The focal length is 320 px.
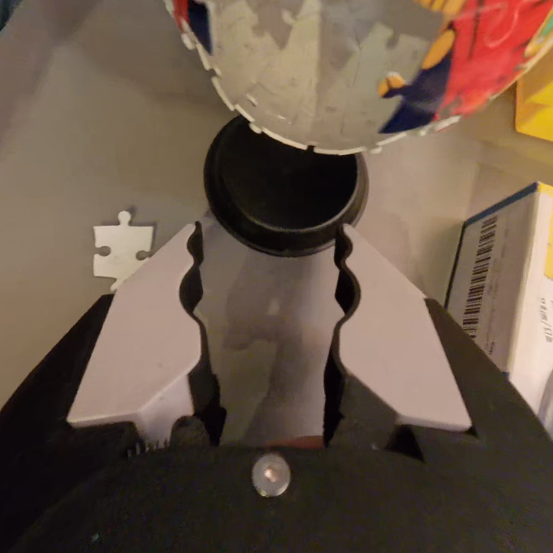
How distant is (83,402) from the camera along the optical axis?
0.06 m

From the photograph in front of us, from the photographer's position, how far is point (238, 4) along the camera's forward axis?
0.06 m

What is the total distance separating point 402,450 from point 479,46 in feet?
0.27

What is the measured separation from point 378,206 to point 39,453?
6.76 inches

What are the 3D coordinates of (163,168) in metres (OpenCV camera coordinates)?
(-0.061, -0.059, 0.166)

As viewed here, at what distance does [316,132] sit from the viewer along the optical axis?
0.269 feet

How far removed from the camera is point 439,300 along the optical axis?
17.1 centimetres

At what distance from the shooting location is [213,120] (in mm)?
174

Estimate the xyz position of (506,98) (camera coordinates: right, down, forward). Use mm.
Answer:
(149, -116, 202)

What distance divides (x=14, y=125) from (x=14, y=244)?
0.07m

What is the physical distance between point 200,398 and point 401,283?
6.6 cm

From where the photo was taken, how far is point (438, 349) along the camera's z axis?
0.08 meters

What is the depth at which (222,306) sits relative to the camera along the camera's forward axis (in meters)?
0.16

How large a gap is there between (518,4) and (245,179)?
0.11m

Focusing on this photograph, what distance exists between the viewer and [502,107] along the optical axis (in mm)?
201

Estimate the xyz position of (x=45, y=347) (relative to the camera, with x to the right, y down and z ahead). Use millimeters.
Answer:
(-106, 32, 144)

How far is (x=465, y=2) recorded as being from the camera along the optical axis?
0.05 meters
